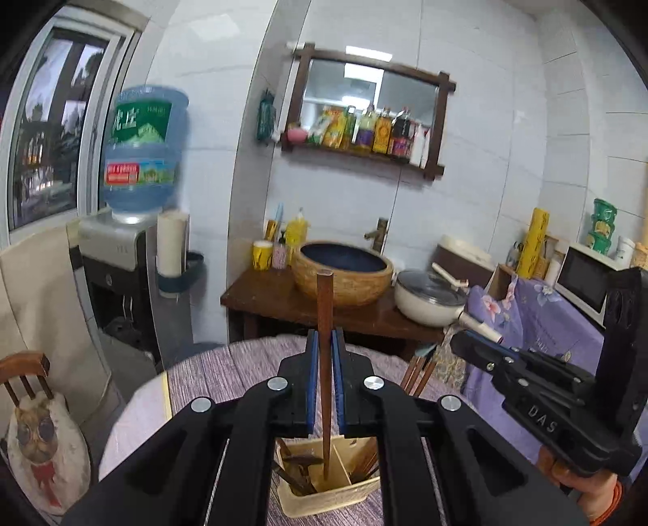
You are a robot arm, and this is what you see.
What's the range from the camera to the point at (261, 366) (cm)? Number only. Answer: 52.0
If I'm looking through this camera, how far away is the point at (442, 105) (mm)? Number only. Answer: 865
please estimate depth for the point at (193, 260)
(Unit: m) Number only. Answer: 0.727
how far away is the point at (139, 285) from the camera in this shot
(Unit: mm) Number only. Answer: 544
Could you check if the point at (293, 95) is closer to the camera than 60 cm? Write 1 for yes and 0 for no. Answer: 0
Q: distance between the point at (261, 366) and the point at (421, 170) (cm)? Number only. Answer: 96.5
